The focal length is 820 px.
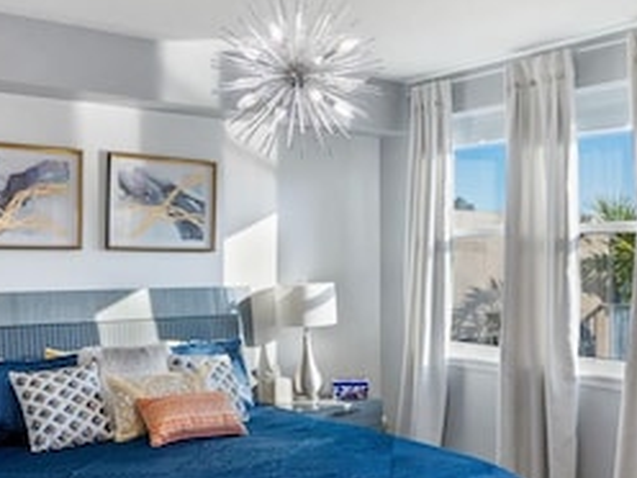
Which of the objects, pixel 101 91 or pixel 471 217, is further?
pixel 471 217

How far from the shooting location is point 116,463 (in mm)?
3168

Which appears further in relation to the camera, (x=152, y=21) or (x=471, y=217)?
(x=471, y=217)

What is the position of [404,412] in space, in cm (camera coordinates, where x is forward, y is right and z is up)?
(534, 55, -113)

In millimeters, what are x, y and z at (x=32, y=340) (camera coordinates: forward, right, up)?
(4048, -1436, -510)

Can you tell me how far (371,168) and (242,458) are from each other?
282cm

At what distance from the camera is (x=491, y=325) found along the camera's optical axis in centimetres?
511

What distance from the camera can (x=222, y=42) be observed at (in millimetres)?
4385

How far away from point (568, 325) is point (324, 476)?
1.91m

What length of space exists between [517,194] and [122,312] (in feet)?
7.48

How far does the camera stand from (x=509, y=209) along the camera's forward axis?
15.3 feet

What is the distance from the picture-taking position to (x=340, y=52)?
8.79 ft

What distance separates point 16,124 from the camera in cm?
413

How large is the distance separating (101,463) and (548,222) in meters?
2.67

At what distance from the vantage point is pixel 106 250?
4.42 m

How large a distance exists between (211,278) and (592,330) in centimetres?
215

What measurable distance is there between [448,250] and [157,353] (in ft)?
6.62

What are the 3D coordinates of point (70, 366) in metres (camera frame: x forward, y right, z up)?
(3.84, -1.18, -0.61)

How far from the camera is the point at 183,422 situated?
355 cm

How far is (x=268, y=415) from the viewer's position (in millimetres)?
4110

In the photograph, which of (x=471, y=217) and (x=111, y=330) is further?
(x=471, y=217)
